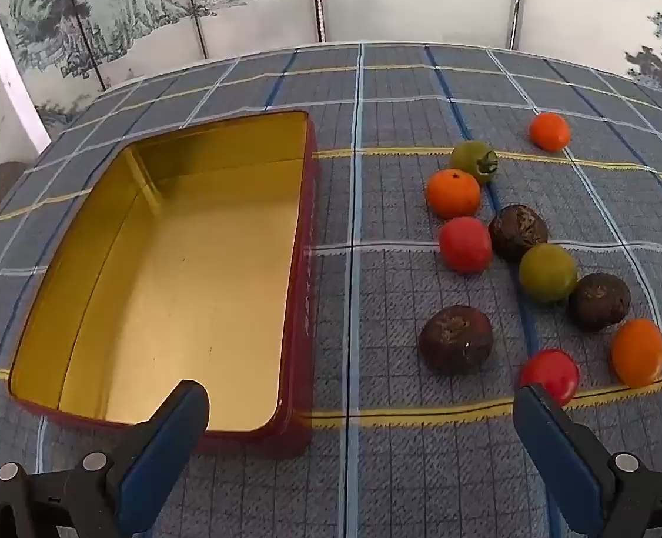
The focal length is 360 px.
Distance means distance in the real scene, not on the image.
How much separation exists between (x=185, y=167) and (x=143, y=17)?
1.114 m

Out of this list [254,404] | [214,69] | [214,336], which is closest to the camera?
[254,404]

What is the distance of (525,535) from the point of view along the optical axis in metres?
0.113

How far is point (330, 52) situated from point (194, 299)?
455 mm

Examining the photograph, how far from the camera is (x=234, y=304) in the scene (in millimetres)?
216

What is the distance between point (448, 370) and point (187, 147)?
266 millimetres

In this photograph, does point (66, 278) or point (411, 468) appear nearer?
point (411, 468)

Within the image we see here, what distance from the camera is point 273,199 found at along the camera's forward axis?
271 mm

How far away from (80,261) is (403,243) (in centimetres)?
23.3

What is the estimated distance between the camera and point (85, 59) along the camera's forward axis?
1002mm

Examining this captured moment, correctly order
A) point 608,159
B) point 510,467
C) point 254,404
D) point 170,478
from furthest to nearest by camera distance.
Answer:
1. point 608,159
2. point 254,404
3. point 510,467
4. point 170,478

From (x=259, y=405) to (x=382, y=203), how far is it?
162 millimetres

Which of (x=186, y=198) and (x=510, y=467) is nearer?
(x=510, y=467)

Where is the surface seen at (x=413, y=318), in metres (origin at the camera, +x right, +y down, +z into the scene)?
(0.045, 0.028, 0.195)

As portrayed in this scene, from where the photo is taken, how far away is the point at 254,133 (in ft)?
0.904

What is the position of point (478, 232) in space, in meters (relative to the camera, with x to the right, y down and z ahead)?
(0.085, -0.021, 0.195)

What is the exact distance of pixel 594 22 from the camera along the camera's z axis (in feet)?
1.812

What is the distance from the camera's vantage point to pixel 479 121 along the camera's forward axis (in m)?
0.322

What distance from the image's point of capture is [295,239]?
17.3cm

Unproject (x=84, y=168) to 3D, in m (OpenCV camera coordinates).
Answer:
(-0.315, -0.128, 0.370)

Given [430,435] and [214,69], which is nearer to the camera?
[430,435]

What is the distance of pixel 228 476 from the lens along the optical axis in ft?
0.497

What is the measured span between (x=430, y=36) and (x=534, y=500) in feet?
3.119
